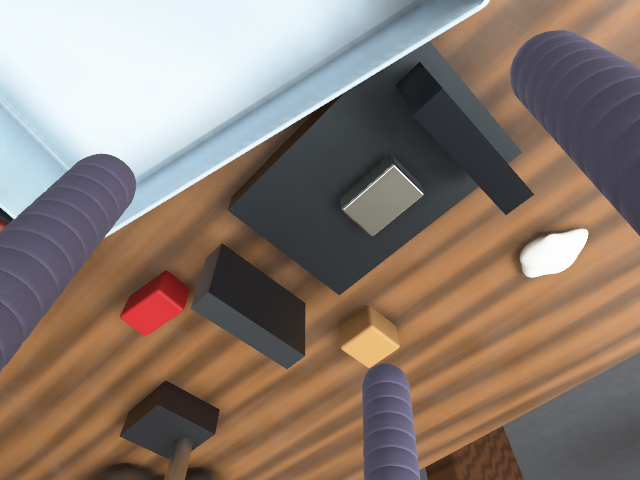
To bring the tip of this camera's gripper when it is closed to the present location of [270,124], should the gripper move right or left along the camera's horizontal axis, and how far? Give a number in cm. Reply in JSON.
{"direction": "left", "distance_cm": 3.5}

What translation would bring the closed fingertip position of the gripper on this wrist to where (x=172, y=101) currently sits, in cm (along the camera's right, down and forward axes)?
(-10.8, -9.1, 18.3)

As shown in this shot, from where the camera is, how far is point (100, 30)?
0.978ft

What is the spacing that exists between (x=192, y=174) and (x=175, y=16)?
0.334ft

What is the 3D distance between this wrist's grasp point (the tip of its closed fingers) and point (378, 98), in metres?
0.190

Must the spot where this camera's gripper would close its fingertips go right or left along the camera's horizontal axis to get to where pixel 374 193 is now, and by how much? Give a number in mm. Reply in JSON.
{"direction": "right", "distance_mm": 32}

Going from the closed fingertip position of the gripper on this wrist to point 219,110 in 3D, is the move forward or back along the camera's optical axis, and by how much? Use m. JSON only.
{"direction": "forward", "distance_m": 0.187}

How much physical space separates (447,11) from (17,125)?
292mm

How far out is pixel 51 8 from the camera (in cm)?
29.1

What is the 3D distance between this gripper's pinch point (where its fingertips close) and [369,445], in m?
0.069

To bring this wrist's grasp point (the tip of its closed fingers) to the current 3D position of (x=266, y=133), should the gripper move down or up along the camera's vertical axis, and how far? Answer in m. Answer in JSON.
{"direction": "up", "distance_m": 0.055}

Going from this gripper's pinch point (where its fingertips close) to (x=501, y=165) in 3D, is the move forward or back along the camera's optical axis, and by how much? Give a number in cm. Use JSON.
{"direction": "forward", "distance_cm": 12.8}

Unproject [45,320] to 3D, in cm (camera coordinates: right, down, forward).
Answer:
(-25.5, 7.5, 43.6)

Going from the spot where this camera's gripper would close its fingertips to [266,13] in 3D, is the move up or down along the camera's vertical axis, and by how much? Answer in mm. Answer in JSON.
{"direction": "up", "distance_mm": 138}

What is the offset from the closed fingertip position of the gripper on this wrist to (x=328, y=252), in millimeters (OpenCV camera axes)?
(1, 15, 232)

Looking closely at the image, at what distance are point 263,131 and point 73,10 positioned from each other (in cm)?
14.6

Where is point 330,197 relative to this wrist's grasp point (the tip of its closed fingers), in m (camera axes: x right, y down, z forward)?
(0.002, -0.027, 0.205)

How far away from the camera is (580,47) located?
87mm

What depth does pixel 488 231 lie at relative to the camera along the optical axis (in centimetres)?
39.2

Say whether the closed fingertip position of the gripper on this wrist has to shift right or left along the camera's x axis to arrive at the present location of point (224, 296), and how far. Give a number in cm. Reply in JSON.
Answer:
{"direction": "left", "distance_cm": 7.2}
